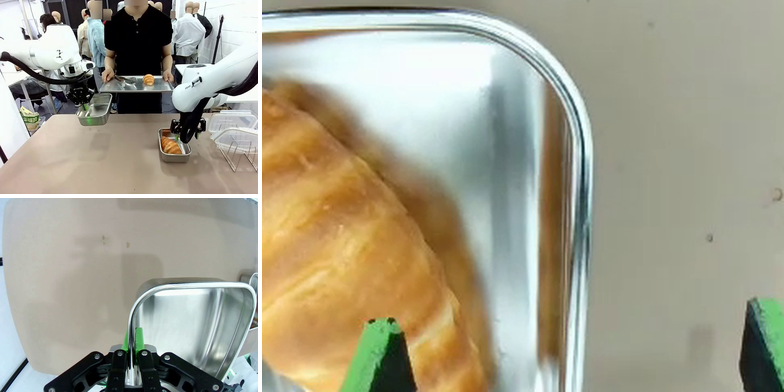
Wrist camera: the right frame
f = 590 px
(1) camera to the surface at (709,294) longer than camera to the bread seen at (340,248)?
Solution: Yes.
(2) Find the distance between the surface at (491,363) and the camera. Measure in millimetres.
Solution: Approximately 214 millimetres.
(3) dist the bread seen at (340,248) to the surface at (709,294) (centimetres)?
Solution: Approximately 12.3 centimetres.
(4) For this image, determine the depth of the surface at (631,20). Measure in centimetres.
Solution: Approximately 15.9 centimetres.
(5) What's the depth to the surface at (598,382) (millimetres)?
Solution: Approximately 217 millimetres.
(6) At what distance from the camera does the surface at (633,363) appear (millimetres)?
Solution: Approximately 211 millimetres.
